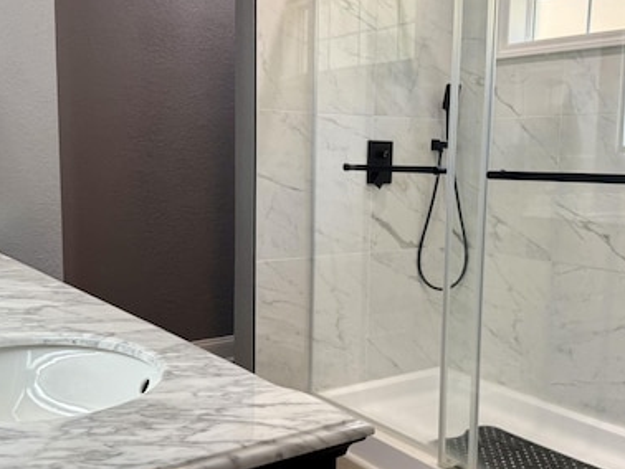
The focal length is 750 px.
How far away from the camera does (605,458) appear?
2673 millimetres

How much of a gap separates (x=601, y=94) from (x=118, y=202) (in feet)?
6.96

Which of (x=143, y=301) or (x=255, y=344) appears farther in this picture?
(x=143, y=301)

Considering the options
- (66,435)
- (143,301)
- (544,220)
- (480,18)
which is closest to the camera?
(66,435)

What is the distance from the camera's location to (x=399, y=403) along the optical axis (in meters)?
3.00

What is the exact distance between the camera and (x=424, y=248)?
10.2 feet

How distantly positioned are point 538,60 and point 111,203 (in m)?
1.96

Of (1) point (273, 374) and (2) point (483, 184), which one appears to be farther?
(1) point (273, 374)

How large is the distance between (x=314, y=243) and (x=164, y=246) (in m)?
0.93

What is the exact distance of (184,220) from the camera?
12.0ft

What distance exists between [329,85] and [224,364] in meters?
2.13

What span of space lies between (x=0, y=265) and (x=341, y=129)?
159 cm

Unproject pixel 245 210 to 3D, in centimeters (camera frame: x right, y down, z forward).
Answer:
(-26, -9, 293)

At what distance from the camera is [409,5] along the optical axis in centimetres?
304

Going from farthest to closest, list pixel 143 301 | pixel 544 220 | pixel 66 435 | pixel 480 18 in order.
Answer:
1. pixel 143 301
2. pixel 544 220
3. pixel 480 18
4. pixel 66 435

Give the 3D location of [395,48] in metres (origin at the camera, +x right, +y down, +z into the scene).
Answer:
(0.34, -0.76, 3.06)

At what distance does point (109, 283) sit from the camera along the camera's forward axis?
3.50 metres

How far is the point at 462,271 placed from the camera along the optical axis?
2.51 metres

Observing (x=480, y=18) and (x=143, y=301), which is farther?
(x=143, y=301)

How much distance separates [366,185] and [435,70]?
0.54 metres

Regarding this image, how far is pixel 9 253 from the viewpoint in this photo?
7.23 feet

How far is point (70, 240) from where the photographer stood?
3385 mm

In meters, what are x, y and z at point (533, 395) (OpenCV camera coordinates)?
(0.88, 0.65, 2.98)
